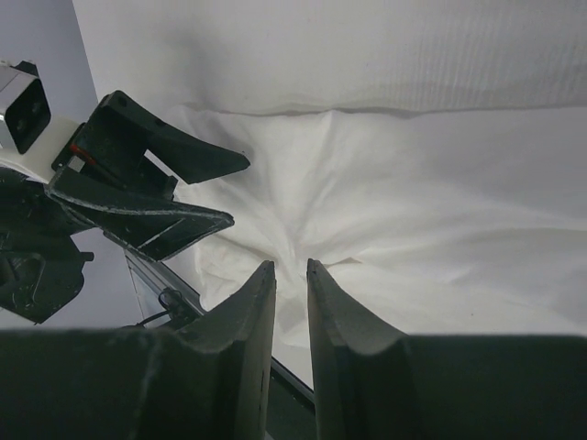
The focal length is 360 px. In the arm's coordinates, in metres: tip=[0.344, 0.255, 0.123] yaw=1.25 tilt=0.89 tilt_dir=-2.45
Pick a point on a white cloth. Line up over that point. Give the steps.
White cloth: pixel (445, 217)
Spot straight below the gripper: (417, 201)
Error right in the image ~ 0.017 m
Error up in the image ~ -0.005 m
Image right, in the arm's axes = (cos(yaw), sin(yaw)) = (cos(1.25), sin(1.25)) = (0.315, 0.949)
Image up, in the arm's axes = (-sin(yaw), cos(yaw)) = (-0.949, 0.315)
Move = error right * image right + error up * image up = 0.017 * (0.315, 0.949) + (-0.005) * (-0.949, 0.315) = (0.010, 0.015) m
New position = tip + move = (0.344, 0.255) + (0.010, 0.015) = (0.354, 0.270) m
Length of the move = sqrt(0.010**2 + 0.015**2) = 0.018 m
Lined up already (within 0.02 m)? 0.018 < 0.02, so yes
